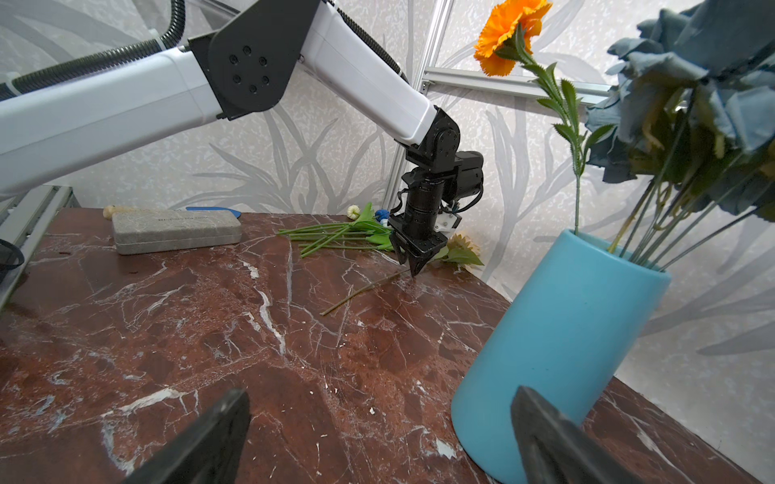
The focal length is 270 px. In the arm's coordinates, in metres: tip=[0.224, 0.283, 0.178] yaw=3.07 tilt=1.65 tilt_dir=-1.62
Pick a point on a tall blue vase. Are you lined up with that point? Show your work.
Tall blue vase: pixel (561, 341)
Where the gripper would land, going straight down: below the image
Error right in the image ≈ 0.151 m
Error up in the image ≈ 0.095 m
Image right, in the arm's axes = (cos(yaw), sin(yaw)) = (cos(3.07), sin(3.07)) = (-0.997, 0.072)
Image up, in the arm's axes = (-sin(yaw), cos(yaw)) = (-0.072, -0.997)
Move = error right * image right + error up * image up = 0.151 * (-0.997, 0.072) + 0.095 * (-0.072, -0.997) = (-0.157, -0.084) m
Target = tip + move = (0.224, 0.283) + (-0.157, -0.084) = (0.067, 0.199) m
Distance to move = sqrt((-0.157)^2 + (-0.084)^2) = 0.178 m
Lined up (within 0.02 m)? 0.178 >= 0.02, so no
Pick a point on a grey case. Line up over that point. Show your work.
Grey case: pixel (146, 230)
Where the gripper would land, going straight down: below the image
Error right in the image ≈ -0.300 m
Error up in the image ≈ 0.300 m
Image right, in the arm's axes = (cos(yaw), sin(yaw)) = (cos(3.07), sin(3.07)) = (-0.997, 0.072)
Image up, in the arm's axes = (-sin(yaw), cos(yaw)) = (-0.072, -0.997)
Move = error right * image right + error up * image up = -0.300 * (-0.997, 0.072) + 0.300 * (-0.072, -0.997) = (0.277, -0.321) m
Target = tip + move = (0.224, 0.283) + (0.277, -0.321) = (0.501, -0.038) m
Distance to move = sqrt(0.277^2 + (-0.321)^2) = 0.424 m
Lined up before moving (within 0.02 m)? 0.424 >= 0.02, so no
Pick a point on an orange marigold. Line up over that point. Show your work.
Orange marigold: pixel (499, 29)
Where the gripper would land, going straight down: below the image
Error right in the image ≈ 0.076 m
Error up in the image ≈ 0.258 m
Image right, in the arm's axes = (cos(yaw), sin(yaw)) = (cos(3.07), sin(3.07)) = (-0.997, 0.072)
Image up, in the arm's axes = (-sin(yaw), cos(yaw)) = (-0.072, -0.997)
Move = error right * image right + error up * image up = 0.076 * (-0.997, 0.072) + 0.258 * (-0.072, -0.997) = (-0.094, -0.252) m
Target = tip + move = (0.224, 0.283) + (-0.094, -0.252) = (0.130, 0.031) m
Distance to move = sqrt((-0.094)^2 + (-0.252)^2) = 0.269 m
Lined up before moving (within 0.02 m)? 0.269 >= 0.02, so no
